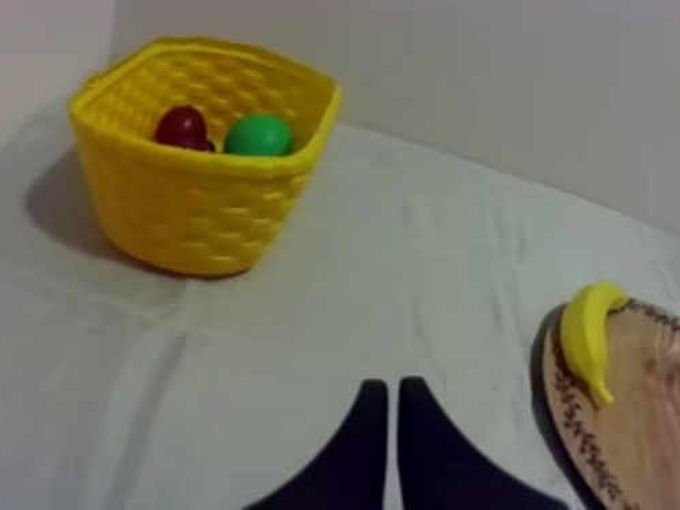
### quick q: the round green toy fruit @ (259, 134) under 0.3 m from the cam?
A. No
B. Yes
A

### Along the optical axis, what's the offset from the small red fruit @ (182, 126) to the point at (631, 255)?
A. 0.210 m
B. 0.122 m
B

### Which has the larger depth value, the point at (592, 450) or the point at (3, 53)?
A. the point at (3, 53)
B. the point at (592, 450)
A

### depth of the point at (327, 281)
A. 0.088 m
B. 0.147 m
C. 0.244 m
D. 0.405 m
D

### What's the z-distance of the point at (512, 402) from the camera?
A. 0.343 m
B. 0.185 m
A

